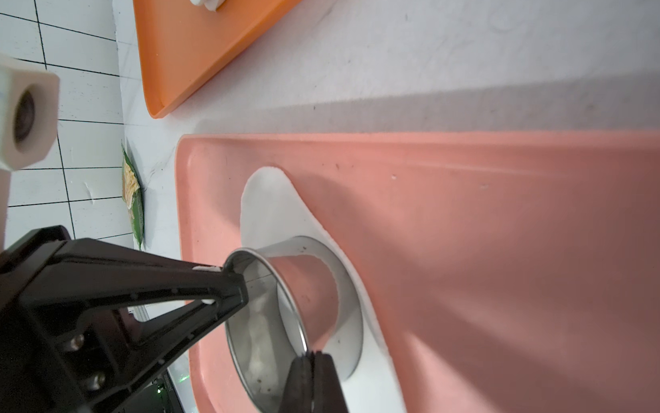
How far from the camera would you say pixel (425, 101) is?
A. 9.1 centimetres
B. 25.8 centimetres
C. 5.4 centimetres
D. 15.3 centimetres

A

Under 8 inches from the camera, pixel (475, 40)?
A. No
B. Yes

B

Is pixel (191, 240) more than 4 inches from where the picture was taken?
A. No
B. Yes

B

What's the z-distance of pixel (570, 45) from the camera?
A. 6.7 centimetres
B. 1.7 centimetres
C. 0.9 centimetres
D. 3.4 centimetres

A

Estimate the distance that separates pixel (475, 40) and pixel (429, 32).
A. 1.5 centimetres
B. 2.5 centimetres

A

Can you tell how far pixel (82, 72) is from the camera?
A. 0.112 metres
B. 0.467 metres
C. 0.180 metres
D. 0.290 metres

B

